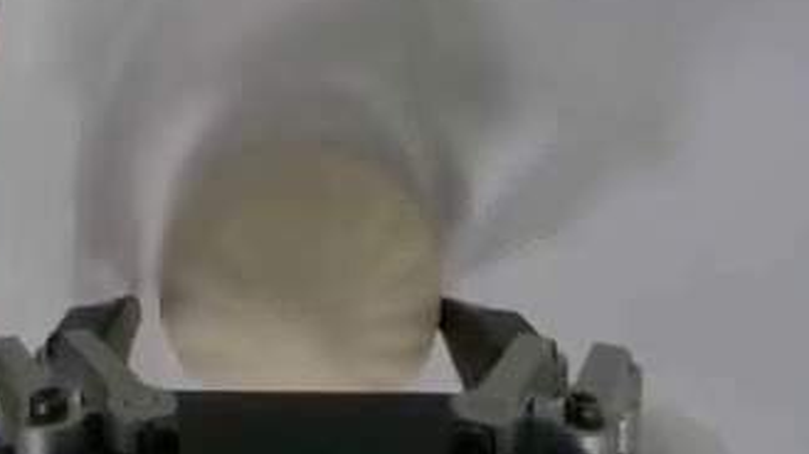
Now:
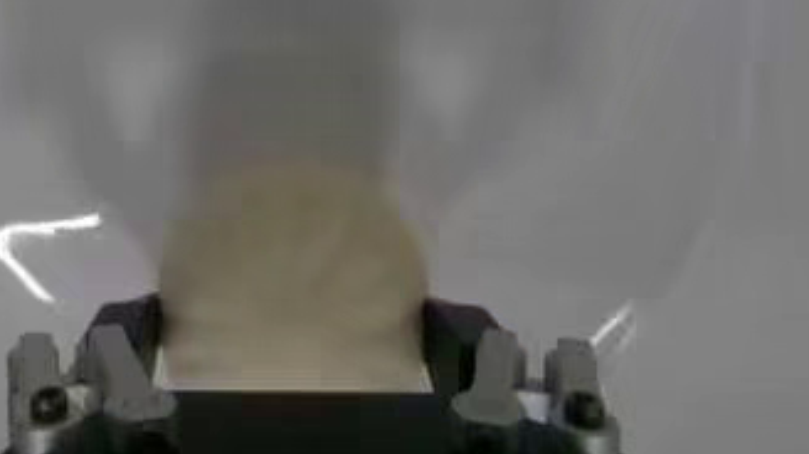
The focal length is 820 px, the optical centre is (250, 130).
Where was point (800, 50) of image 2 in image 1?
out of view
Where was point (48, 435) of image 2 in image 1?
on the gripper
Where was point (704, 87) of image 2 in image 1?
out of view
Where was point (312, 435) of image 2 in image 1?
on the gripper
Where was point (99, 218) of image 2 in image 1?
hidden
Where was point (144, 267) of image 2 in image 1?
out of view
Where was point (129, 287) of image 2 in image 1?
out of view
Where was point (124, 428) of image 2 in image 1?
on the gripper
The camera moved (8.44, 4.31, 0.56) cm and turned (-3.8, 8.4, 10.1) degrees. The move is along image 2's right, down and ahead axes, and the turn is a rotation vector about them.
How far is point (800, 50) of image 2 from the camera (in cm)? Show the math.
Same point in image 1: out of view, so can't triangulate
Depth by eye: about 26.5 cm
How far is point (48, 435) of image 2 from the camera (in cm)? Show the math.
Same point in image 1: it moves with the camera, so can't triangulate
Depth by eye: about 14.2 cm
